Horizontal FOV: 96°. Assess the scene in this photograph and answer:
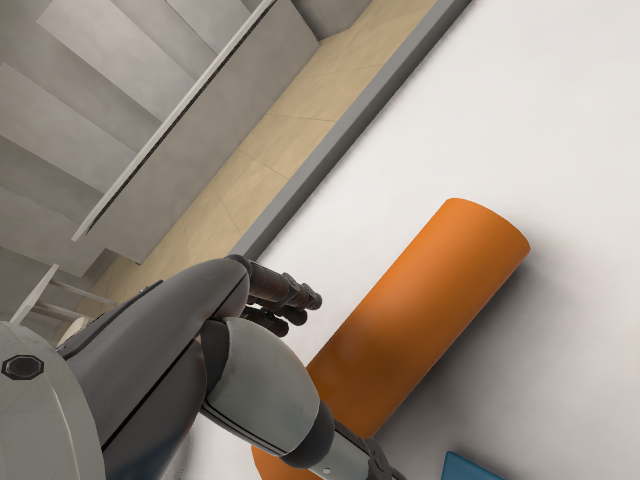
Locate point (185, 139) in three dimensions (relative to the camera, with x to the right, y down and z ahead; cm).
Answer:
(-168.9, -126.2, 361.0)

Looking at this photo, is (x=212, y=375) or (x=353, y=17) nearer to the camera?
(x=212, y=375)

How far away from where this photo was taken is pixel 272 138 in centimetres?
315.2

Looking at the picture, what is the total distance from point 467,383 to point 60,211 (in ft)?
21.322

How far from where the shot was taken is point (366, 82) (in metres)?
2.332

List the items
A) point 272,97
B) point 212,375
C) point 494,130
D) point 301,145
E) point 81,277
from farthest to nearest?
1. point 81,277
2. point 272,97
3. point 301,145
4. point 494,130
5. point 212,375

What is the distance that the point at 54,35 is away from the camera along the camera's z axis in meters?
3.771

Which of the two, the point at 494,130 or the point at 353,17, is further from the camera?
the point at 353,17

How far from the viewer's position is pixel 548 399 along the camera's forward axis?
13.1 centimetres

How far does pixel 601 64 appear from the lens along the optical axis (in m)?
0.202

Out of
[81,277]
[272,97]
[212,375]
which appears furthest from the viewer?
[81,277]

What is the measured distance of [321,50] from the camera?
3769mm

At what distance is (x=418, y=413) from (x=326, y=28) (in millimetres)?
4601

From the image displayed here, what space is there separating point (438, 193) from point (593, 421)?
0.536 ft

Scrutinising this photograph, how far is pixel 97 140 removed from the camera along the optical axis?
437.8 centimetres

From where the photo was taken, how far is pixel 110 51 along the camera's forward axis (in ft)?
13.332

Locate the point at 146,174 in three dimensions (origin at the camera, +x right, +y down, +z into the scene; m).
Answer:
(-2.154, -0.813, 3.570)

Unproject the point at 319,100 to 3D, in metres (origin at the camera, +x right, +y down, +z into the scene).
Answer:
(-0.005, -1.369, 2.822)

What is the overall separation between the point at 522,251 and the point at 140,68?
18.349 ft

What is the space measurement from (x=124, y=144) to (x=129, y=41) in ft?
4.746

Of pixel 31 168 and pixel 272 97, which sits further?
pixel 31 168

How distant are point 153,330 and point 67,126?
5.725 metres

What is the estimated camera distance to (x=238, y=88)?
3.650m
